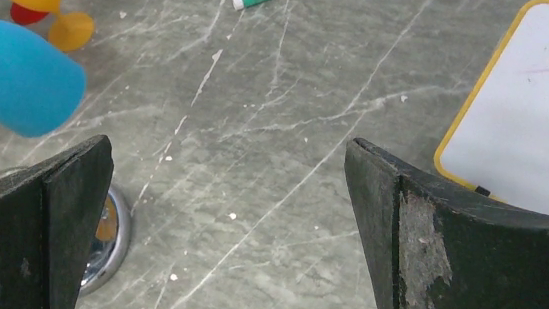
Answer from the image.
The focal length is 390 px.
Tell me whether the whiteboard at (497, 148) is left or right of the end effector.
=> right
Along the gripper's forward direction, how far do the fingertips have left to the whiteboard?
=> 14.0 centimetres
